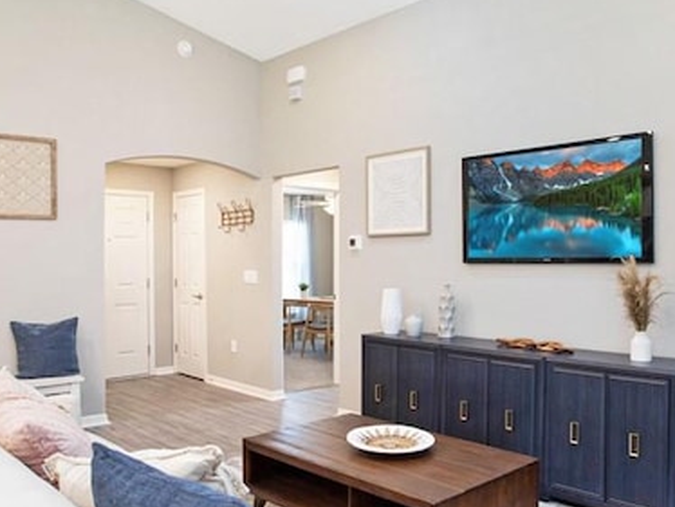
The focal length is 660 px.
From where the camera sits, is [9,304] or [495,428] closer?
[495,428]

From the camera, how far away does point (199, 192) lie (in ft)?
23.9

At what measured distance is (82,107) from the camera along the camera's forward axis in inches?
206

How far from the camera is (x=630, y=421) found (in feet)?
10.9

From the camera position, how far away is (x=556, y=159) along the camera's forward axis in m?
4.15

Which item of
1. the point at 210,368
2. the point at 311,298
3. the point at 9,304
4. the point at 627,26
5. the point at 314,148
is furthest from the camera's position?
the point at 311,298

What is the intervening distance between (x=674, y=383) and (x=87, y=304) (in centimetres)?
416

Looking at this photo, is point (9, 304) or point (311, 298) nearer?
point (9, 304)

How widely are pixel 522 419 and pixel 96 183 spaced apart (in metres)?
3.69

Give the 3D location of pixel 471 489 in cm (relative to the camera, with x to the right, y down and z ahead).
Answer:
(52, 92, 258)

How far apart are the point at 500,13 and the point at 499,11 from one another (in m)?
0.02

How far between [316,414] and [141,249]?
3.15 metres

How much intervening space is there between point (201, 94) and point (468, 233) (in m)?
2.80

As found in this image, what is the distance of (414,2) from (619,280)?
8.44 ft

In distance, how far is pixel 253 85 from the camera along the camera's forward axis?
6359mm

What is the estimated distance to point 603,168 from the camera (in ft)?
12.9

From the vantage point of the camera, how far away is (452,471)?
9.03 feet

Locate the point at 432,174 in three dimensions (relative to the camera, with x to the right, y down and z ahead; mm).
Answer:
(693, -582, 4900)

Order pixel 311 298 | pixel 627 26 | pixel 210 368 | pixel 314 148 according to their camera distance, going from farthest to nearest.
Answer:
1. pixel 311 298
2. pixel 210 368
3. pixel 314 148
4. pixel 627 26

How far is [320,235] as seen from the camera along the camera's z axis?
1021 cm

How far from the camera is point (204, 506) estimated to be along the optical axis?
1.31 metres

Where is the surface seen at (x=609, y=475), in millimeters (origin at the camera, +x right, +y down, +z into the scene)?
(1386, 1137, 3408)

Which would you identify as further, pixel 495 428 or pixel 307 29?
pixel 307 29
